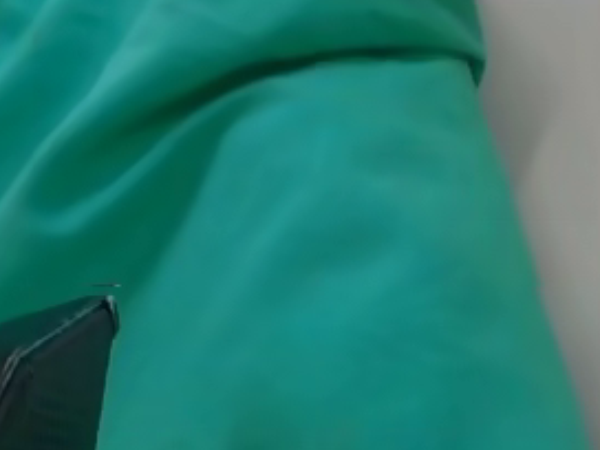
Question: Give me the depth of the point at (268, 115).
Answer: ~16 cm.

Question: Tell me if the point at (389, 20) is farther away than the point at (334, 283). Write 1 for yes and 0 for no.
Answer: 1

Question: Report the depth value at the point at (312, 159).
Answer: ~15 cm.

